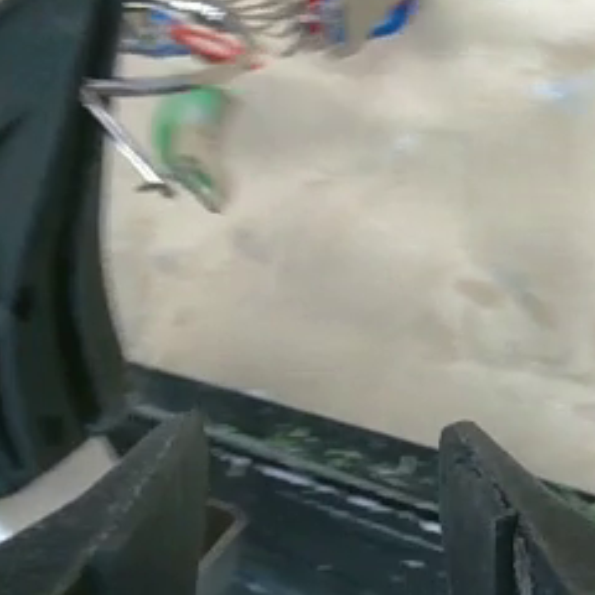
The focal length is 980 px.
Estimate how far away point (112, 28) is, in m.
0.231
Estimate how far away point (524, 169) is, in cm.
34.6
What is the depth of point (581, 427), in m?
0.350
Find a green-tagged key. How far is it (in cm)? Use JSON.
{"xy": [187, 135], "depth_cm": 44.9}
